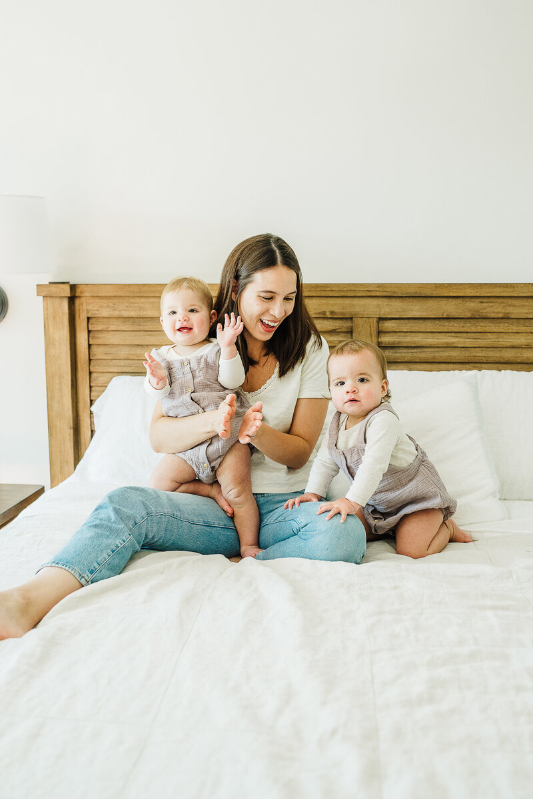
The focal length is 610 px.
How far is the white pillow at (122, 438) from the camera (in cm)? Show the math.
Endpoints: (117, 376), (117, 487)
Real size ≈ 34.8 cm
Apparent size = 487 − 376 = 111 px
Depth = focal length × real size / apparent size = 610 × 34.8 / 111 = 191.2 cm
